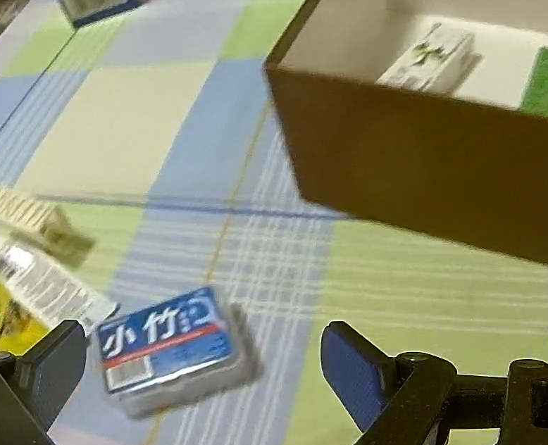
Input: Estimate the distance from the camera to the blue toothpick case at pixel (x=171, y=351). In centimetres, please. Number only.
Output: 28.3
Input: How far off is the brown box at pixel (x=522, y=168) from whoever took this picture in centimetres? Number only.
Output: 24.7
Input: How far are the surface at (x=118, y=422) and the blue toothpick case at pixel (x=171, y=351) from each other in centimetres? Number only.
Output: 6.2
